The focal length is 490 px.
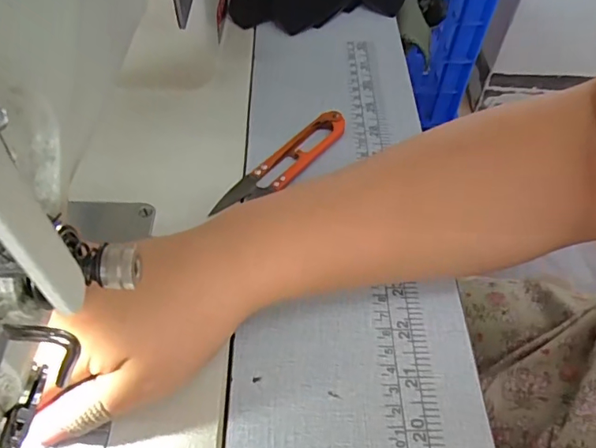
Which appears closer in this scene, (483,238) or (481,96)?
(483,238)

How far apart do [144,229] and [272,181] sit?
0.281ft

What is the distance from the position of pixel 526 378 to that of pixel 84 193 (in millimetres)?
367

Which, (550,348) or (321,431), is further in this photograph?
(550,348)

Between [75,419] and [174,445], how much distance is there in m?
0.045

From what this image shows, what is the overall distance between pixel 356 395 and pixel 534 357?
239 mm

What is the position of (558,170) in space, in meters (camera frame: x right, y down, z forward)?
(0.130, -0.027, 0.248)

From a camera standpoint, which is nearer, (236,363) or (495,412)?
(236,363)

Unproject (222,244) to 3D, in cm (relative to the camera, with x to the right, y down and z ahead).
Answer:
(-3.5, 0.9, 22.6)

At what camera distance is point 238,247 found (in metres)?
0.226

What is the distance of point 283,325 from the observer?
264 millimetres

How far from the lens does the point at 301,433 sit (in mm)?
232

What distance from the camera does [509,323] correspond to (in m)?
0.457

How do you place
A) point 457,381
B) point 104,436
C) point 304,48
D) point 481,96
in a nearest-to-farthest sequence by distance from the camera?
point 104,436, point 457,381, point 304,48, point 481,96

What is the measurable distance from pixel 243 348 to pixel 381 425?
3.05 inches

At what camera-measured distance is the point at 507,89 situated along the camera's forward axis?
146.3cm

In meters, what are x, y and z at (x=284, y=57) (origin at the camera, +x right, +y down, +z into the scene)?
(-0.011, -0.136, 0.403)

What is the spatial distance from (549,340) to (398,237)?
262mm

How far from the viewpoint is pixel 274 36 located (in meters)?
0.415

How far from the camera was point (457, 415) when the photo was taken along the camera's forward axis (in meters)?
0.240

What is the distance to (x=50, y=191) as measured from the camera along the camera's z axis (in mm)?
144

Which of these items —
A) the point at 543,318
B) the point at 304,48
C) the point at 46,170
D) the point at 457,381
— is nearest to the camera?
the point at 46,170

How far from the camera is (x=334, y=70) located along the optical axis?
39.6 centimetres
